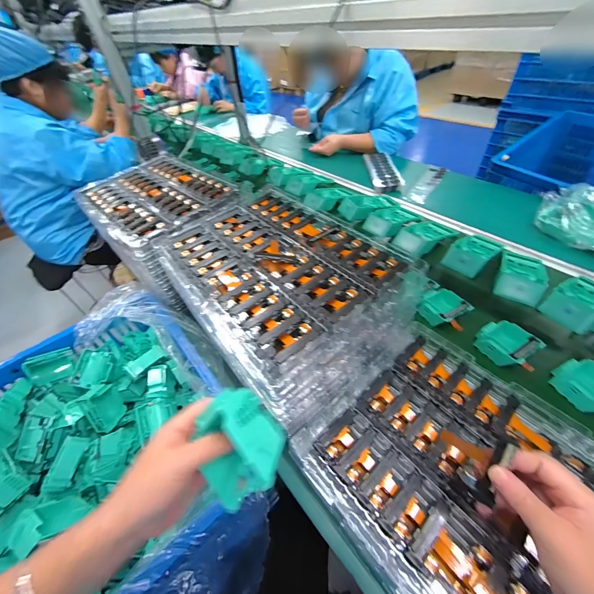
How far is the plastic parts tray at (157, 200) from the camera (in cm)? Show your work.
Edge pixels: (77, 198), (236, 190)
Real span ~ 37.0 cm
Span in pixels = sqrt((236 - 77)**2 + (198 - 190)**2) = 159 px
Focal length ~ 280 px
Depth = focal length * real span / span in pixels = 280 * 37.0 / 159 = 65.2 cm
